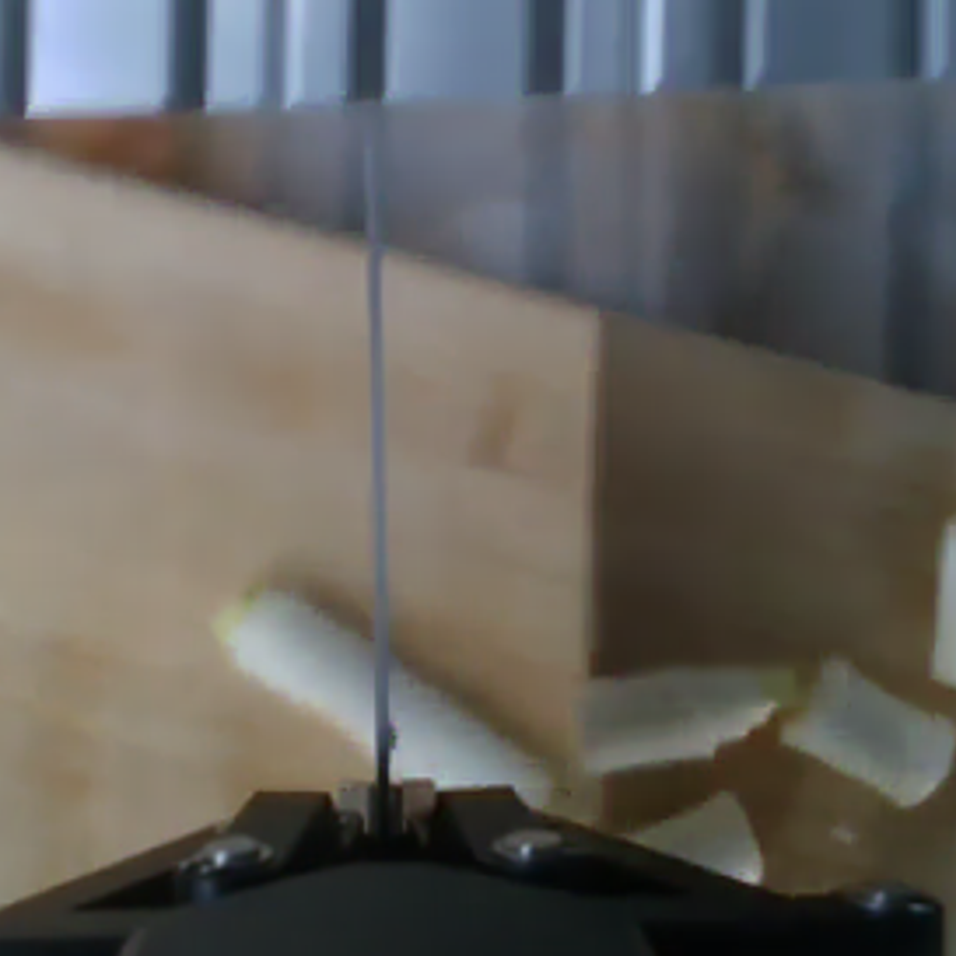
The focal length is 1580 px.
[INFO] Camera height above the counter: 0.35 meters.
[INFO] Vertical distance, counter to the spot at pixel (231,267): 0.02 meters.
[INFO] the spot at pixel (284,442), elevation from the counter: 0.02 meters.
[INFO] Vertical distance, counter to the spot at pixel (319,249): 0.02 meters.
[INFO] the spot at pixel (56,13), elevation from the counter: 0.00 meters.
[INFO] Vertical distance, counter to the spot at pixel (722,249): 0.00 meters.
